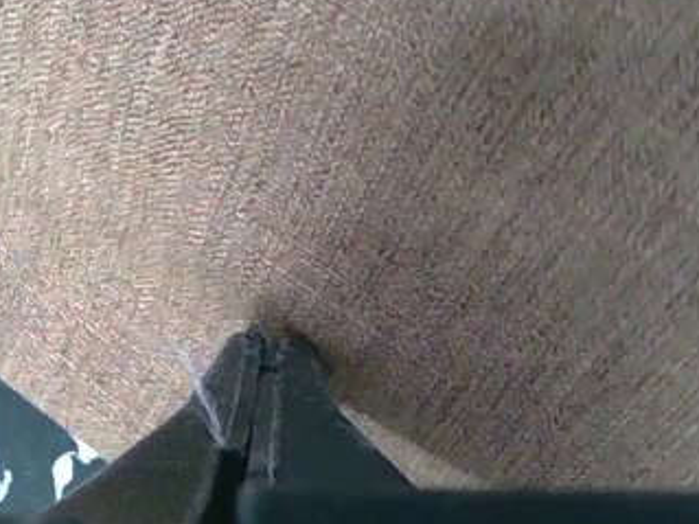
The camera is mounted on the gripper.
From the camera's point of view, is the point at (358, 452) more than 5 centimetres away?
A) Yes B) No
A) Yes
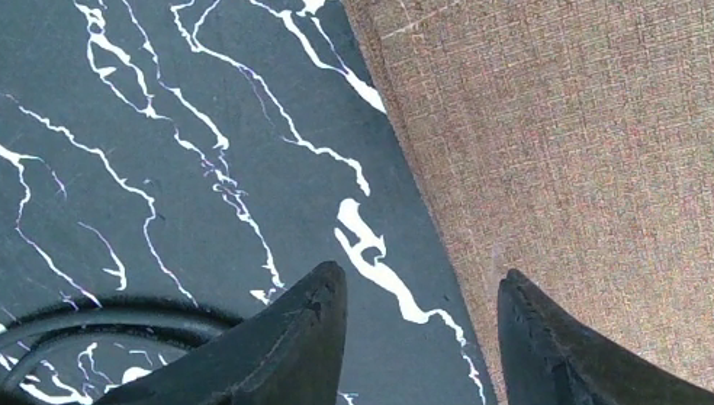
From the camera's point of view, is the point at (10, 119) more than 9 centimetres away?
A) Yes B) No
A) Yes
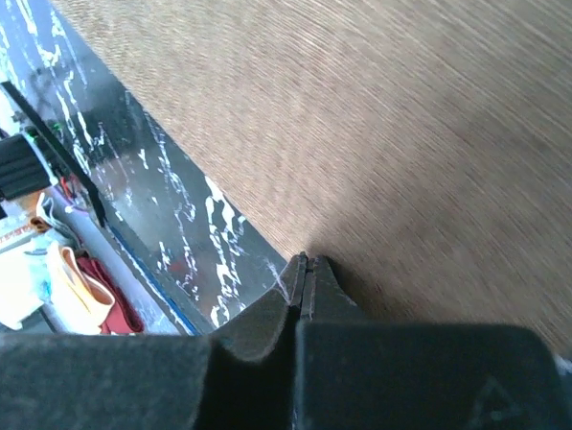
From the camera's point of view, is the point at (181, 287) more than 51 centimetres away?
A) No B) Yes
A) No
